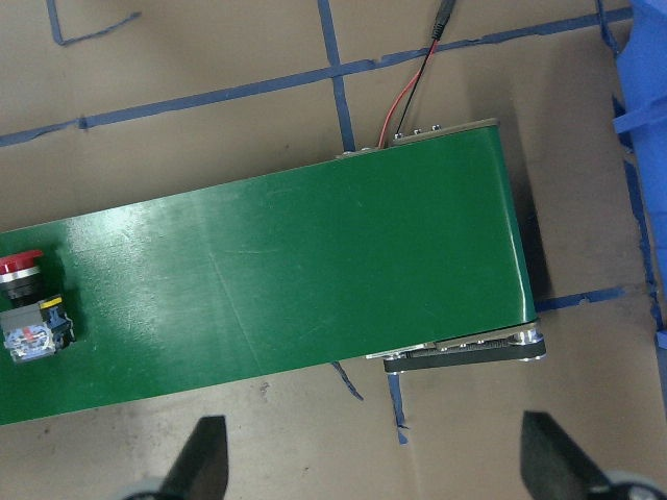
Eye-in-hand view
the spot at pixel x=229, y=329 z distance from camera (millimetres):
370
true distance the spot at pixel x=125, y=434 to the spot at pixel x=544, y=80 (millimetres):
494
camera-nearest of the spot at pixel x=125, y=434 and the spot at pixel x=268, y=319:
spot at pixel x=268, y=319
